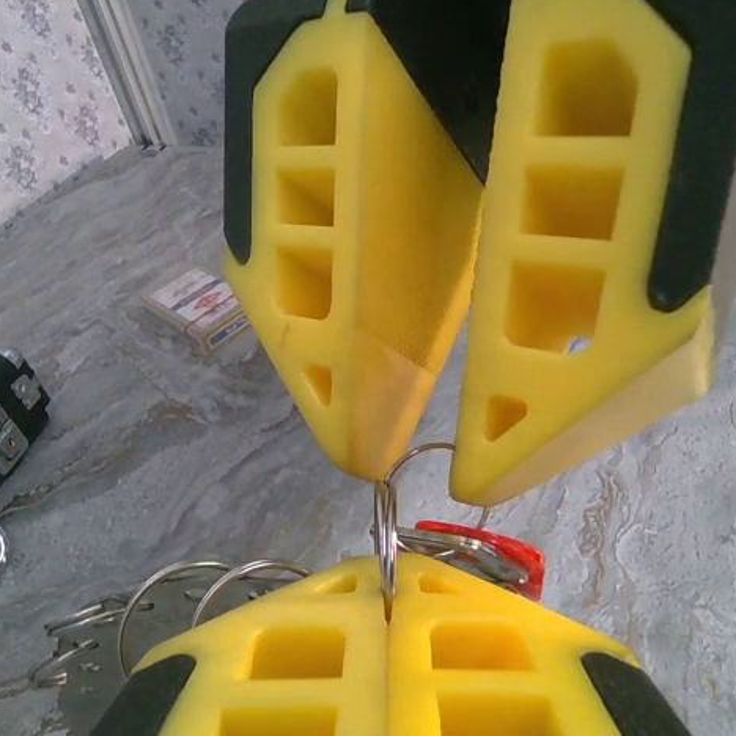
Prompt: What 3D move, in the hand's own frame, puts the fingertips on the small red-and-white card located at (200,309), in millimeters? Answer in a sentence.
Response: It's 136 mm left, 92 mm down and 359 mm forward.

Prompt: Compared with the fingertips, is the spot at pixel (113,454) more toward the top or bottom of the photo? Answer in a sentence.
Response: The spot at pixel (113,454) is nearer the top of the photo than the fingertips.

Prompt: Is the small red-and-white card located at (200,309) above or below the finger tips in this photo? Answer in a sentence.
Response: In the photo, the small red-and-white card located at (200,309) is above the finger tips.

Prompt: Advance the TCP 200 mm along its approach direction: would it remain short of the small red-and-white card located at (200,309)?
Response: Yes.

